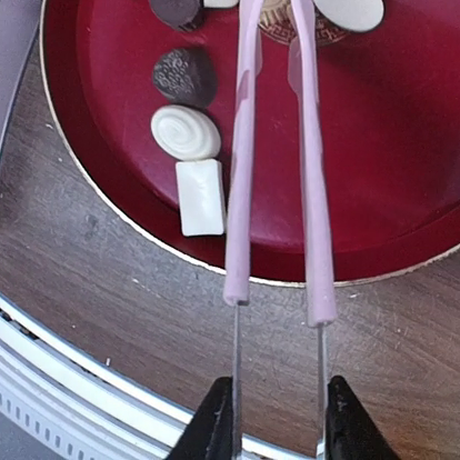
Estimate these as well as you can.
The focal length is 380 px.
**Tell me how wide the dark brown chocolate at (183, 73) is.**
Maybe 3.2 cm.

**How far does the camera sit from the red plate?**
Around 17.8 cm.

**What's the depth to the dark brown chocolate at (183, 73)?**
17.4 cm or so.

